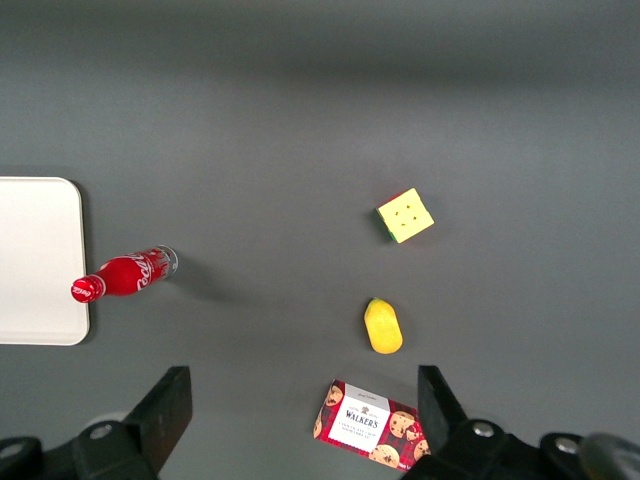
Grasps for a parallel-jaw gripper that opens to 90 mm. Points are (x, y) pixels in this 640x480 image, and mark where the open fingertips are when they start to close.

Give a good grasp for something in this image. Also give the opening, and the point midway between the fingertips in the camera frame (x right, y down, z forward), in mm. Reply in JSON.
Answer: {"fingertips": [[70, 275], [128, 301]], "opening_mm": 71, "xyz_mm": [-248, 53, 423]}

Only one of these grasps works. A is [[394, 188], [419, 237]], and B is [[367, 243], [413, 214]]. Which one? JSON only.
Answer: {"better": "A", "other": "finger_hits_object"}

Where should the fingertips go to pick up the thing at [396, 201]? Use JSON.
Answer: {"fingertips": [[378, 229], [425, 201]]}

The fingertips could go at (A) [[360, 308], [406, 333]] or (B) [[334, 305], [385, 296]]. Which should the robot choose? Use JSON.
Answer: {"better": "A", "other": "slips"}

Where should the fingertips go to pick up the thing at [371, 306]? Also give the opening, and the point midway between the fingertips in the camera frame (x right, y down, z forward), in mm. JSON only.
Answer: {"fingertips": [[360, 329], [401, 318]], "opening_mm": 65, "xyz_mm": [87, 128, 590]}

